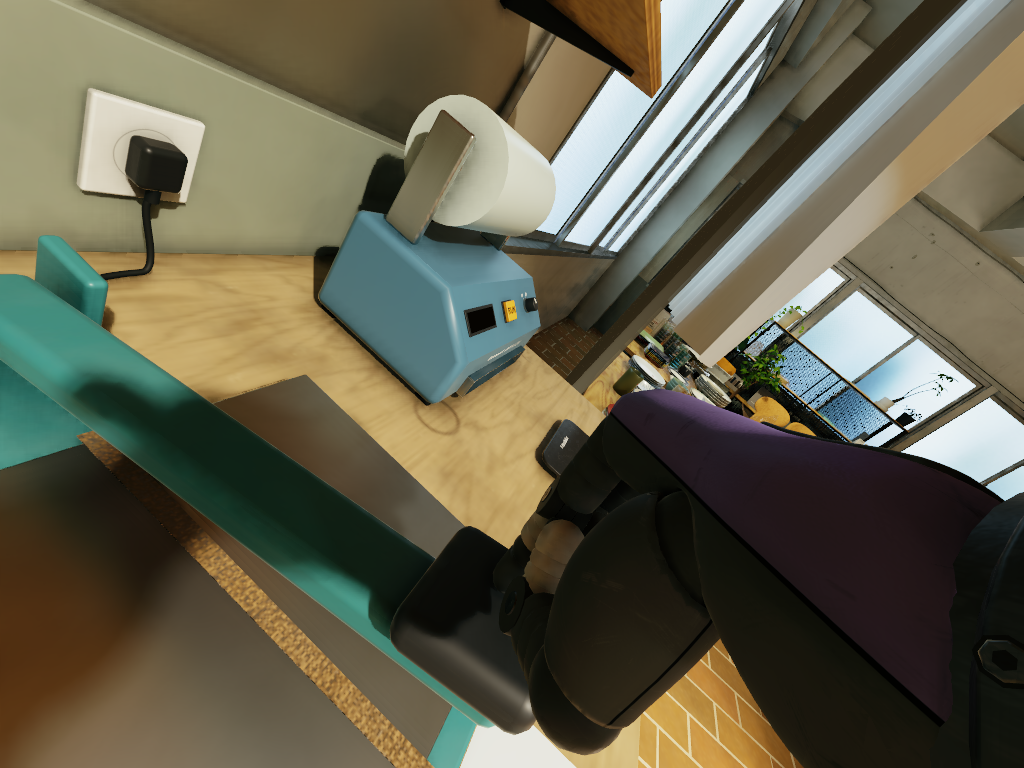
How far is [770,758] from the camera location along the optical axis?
5.464 feet

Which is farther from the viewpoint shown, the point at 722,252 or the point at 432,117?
the point at 722,252

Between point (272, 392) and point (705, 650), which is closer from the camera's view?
point (705, 650)

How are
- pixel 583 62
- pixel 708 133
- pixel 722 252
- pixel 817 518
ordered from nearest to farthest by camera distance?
1. pixel 817 518
2. pixel 583 62
3. pixel 722 252
4. pixel 708 133

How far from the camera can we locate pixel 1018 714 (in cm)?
3.2

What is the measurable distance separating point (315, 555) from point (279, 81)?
1.694ft

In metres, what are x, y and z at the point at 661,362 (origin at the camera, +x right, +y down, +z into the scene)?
(0.866, -0.125, 2.309)

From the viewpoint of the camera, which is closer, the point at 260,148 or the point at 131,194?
the point at 131,194

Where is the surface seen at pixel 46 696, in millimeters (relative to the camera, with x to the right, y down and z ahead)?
(-184, 123, 157)

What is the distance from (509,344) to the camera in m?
0.634

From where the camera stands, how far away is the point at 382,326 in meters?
0.503

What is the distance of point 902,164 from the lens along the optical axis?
753 mm

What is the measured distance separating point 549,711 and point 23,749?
0.682 ft

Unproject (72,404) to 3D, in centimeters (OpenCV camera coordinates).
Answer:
(-20.8, 1.0, 18.9)

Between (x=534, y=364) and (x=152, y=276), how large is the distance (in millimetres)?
617

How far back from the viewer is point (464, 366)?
48.8cm

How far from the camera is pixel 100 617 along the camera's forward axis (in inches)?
7.13

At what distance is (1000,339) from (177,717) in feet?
21.484

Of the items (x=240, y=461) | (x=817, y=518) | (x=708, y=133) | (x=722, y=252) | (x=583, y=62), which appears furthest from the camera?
(x=708, y=133)

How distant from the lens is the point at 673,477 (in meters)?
0.082

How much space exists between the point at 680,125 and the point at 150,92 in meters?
2.763

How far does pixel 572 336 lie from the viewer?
447.7 cm

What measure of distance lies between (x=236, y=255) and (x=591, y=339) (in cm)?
459.9
